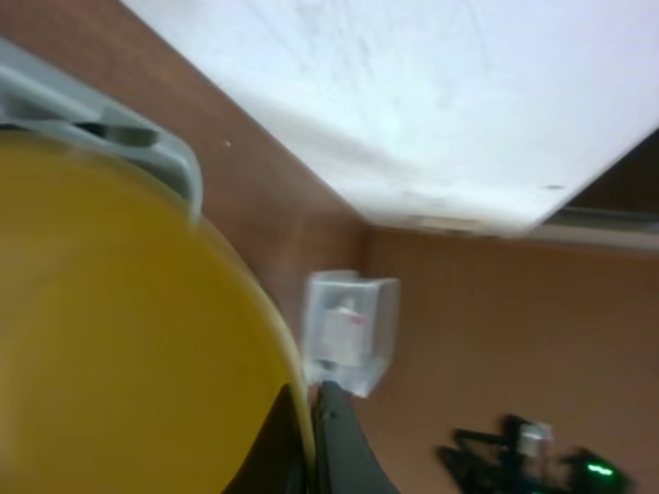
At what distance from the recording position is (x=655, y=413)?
98.0cm

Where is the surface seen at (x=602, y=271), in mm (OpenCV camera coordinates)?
(627, 56, 1044)

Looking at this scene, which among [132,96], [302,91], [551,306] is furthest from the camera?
[551,306]

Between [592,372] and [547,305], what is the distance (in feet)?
0.572

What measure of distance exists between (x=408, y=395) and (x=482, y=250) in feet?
1.357

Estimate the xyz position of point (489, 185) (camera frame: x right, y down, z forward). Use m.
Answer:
(0.222, -0.085, 0.628)

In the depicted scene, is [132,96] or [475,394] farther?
[475,394]

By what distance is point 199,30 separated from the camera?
30.5 centimetres

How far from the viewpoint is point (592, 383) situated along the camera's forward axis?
1024mm

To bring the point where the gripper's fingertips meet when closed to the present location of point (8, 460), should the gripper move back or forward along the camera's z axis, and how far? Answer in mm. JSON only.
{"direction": "forward", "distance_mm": 39}

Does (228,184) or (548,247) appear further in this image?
(548,247)

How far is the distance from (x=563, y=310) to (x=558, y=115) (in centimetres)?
81.9

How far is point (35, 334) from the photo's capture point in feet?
0.446

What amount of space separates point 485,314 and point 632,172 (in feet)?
1.638

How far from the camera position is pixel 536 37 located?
0.265 meters

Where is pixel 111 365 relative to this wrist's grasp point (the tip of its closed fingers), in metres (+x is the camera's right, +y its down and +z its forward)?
(-0.063, 0.003, 0.040)

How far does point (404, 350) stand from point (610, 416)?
0.472 m

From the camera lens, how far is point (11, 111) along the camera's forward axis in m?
0.143

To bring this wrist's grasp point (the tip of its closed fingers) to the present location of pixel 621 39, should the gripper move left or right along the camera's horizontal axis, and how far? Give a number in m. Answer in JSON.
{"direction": "right", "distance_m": 0.170}

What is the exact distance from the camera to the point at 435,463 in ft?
3.607

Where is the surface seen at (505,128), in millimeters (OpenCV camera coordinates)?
(160, -108, 412)

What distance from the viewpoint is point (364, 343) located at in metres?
0.693

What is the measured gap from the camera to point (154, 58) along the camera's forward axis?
1.052 feet

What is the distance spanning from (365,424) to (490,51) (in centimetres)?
105.3

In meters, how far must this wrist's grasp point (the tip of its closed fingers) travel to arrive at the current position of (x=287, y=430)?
0.024

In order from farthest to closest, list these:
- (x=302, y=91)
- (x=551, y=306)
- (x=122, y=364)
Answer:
(x=551, y=306), (x=302, y=91), (x=122, y=364)

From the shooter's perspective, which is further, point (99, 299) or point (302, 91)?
point (302, 91)
